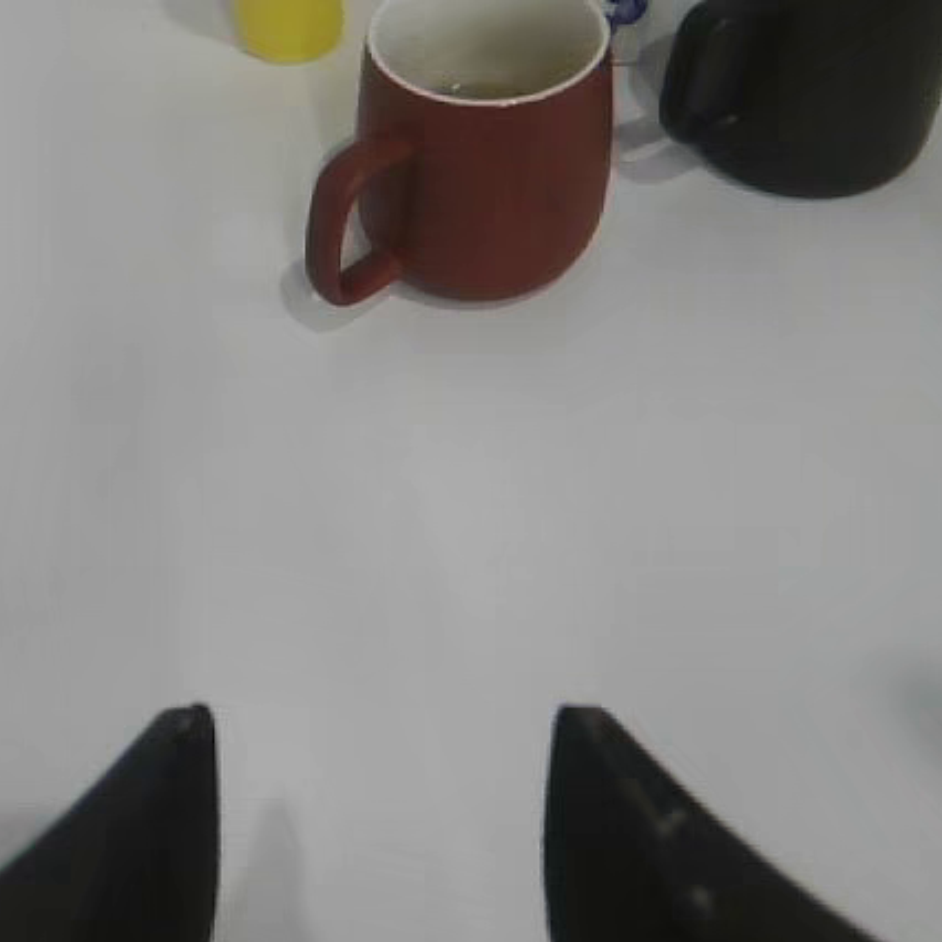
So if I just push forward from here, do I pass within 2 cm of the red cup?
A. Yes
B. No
B.
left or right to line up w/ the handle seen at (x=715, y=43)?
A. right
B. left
A.
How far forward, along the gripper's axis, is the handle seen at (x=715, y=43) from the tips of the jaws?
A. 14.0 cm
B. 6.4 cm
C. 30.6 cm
C.
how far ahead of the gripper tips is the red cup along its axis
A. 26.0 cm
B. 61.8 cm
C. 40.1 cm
A.
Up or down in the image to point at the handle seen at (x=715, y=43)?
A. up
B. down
A.
